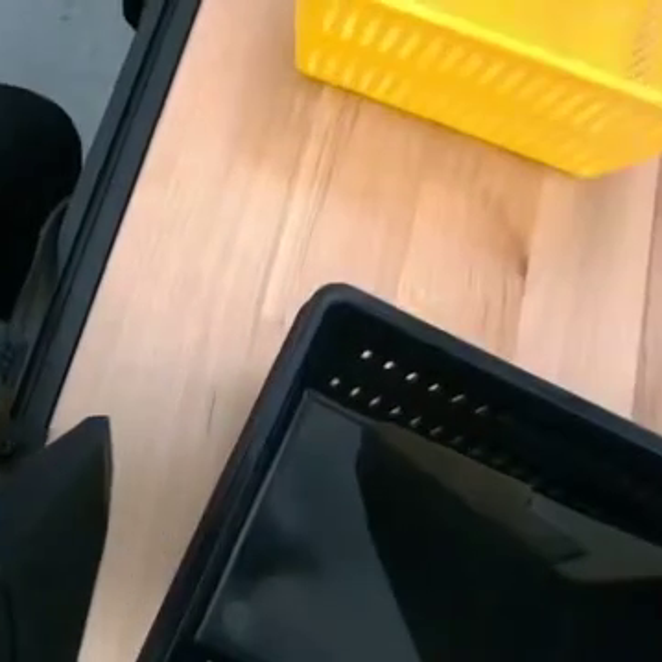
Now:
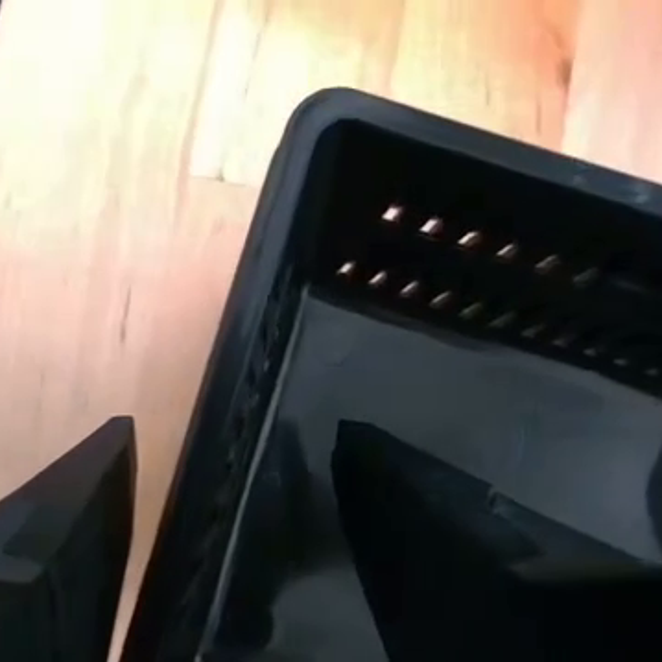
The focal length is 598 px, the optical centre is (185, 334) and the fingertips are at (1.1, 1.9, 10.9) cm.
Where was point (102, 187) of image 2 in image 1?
[199, 322]
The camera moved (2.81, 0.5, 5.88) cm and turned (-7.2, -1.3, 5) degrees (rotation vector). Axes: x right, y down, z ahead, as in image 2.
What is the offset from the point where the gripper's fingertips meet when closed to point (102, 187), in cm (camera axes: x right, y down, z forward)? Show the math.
Same point in image 1: (199, 322)
Lens distortion: small
Without the rotation = (199, 322) rotated by (7.2, 1.3, -5) degrees = (208, 244)
Parallax in x = 208 - 102 = 106 px
Pixels from centre = 208 - 185 = 23 px
Depth = (focal length * move right - pixels from centre * move ahead) / parallax = (598 * 2.81 - 23 * 5.88) / 106 = (1680.38 - 135.24) / 106 = 1545.14 / 106 = 14.6 cm
Right of the camera = (x - centre x) * depth / focal length = (102 - 185) * 14.6 / 598 = -2.0 cm
Down from the camera = (y - centre y) * depth / focal length = (187 - 334) * 14.6 / 598 = -3.6 cm
From the fingertips = (right, down, depth) - fingertips = (-2.0, -3.6, 14.6) - (1.1, 1.9, 10.9) = (-3.1, -5.5, 3.7) cm
Between the fingers? no
